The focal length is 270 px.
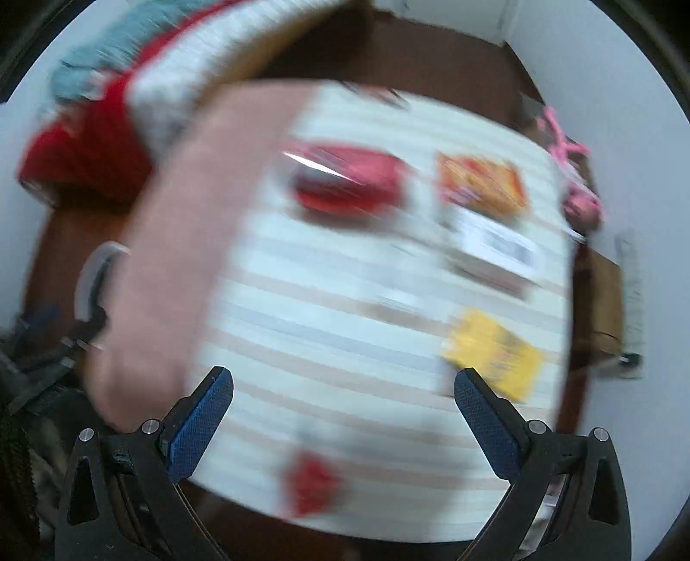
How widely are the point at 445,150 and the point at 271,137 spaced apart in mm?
229

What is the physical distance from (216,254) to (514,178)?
359 mm

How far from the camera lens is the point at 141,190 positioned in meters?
0.577

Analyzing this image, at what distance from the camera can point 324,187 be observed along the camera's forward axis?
22.1cm

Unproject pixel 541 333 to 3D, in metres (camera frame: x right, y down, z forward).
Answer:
(0.220, 0.044, 0.232)

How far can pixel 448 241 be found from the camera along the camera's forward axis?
0.259 metres

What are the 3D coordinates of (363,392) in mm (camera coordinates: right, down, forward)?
(19, 89, 226)

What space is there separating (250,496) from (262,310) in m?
0.196

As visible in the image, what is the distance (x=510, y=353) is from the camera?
8.47 inches

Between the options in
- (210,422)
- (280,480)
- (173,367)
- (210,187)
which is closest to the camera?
(210,422)

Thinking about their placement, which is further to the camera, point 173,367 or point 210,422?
point 173,367

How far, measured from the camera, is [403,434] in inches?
8.49

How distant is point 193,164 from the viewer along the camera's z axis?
0.297m

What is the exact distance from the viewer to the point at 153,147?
1.468 ft

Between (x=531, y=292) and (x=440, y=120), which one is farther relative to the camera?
(x=440, y=120)

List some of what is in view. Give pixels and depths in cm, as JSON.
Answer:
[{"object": "orange packet", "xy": [483, 184], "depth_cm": 24.5}, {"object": "yellow packet", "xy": [494, 354], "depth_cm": 21.6}, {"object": "label", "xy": [496, 250], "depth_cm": 21.8}, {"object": "red packet", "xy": [349, 184], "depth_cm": 21.6}, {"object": "striped cloth", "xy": [345, 328], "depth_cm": 24.1}]

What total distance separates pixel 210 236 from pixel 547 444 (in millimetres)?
320

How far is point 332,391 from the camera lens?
227 millimetres
